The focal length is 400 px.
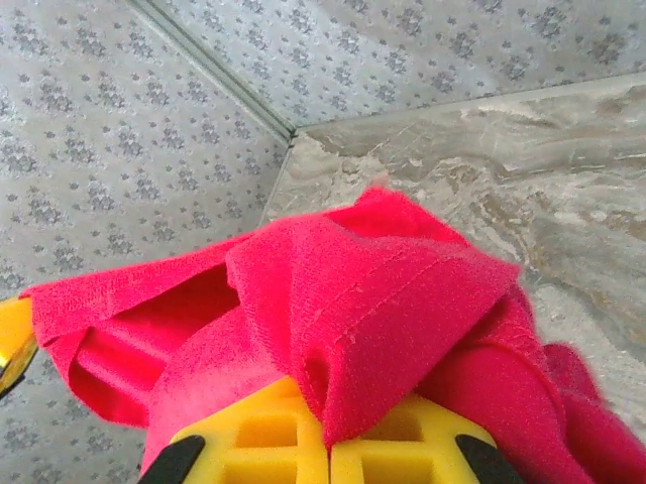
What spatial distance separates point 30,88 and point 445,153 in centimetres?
66.2

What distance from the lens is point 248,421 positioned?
7.0 centimetres

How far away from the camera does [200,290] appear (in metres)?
0.215

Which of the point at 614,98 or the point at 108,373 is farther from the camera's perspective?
the point at 614,98

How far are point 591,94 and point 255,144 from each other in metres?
0.665

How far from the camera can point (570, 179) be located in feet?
1.665

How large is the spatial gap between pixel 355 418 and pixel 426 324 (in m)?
0.022

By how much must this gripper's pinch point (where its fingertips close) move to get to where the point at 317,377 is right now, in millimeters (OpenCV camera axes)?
(-2, -11, -22)

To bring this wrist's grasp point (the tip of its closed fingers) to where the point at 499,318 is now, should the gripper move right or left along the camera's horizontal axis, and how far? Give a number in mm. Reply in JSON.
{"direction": "right", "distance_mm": 36}

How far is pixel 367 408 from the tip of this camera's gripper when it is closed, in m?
0.031

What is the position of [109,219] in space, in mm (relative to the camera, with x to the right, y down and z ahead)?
(-387, -42, 705)

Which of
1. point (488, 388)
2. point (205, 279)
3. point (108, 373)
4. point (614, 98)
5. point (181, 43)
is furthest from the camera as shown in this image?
point (181, 43)

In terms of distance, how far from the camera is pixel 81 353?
23.7cm

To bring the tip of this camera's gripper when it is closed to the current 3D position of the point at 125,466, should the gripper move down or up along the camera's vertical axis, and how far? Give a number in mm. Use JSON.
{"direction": "down", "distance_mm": 403}

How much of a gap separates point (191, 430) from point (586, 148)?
0.597 meters

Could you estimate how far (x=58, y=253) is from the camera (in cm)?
64.7

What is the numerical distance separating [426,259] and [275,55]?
767 millimetres

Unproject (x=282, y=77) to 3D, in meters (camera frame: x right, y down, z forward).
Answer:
(-0.086, -0.338, 0.802)

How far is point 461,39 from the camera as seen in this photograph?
1.888 ft

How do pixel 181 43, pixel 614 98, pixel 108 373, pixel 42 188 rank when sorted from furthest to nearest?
pixel 181 43 > pixel 42 188 > pixel 614 98 > pixel 108 373

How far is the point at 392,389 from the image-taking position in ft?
0.221

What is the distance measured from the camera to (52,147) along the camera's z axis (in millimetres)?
631

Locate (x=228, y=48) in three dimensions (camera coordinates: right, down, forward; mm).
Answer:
(-190, -384, 776)

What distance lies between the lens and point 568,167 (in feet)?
1.691

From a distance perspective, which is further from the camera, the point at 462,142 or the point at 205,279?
the point at 462,142

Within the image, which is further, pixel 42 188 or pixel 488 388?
pixel 42 188

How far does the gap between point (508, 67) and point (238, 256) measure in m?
0.638
